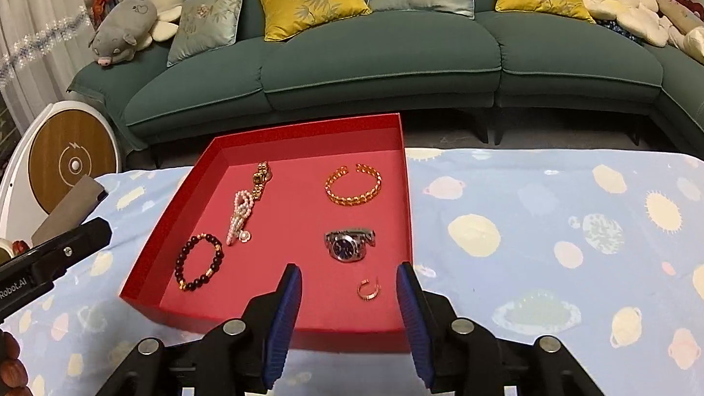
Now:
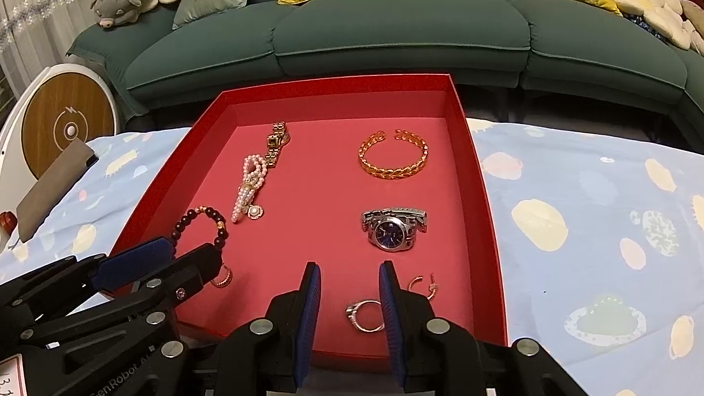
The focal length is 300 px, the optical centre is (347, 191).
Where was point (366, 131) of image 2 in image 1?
[333, 166]
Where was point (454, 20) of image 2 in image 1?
[427, 49]
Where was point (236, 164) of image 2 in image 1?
[228, 198]
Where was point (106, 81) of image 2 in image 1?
[106, 117]
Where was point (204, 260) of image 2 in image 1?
moved
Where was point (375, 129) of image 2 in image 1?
[340, 164]
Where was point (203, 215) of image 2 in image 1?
[203, 240]
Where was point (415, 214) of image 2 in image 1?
[365, 233]
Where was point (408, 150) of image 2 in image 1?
[366, 180]
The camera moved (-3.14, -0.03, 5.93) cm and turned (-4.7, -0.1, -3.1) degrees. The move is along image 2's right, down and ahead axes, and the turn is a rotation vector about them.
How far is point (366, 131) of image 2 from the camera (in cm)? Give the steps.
Match in image 1: (333, 166)
Lens distortion: small
With the camera's turn undone = (333, 166) rotated by (4.7, 0.1, 3.1) degrees = (335, 140)
Shift in x = 335 - 366 = -31 px
Pixels from centre = 335 - 347 = -12 px
Depth = (focal length * move right - pixels from centre * move ahead) / shift = (300 * (-3.14) - (-12) * 5.93) / (-31) = (-942 - (-71.16)) / (-31) = -870.84 / (-31) = 28.1 cm
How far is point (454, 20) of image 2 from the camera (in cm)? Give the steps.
Match in image 1: (427, 49)
Lens distortion: too large to triangulate
Depth: about 62.7 cm
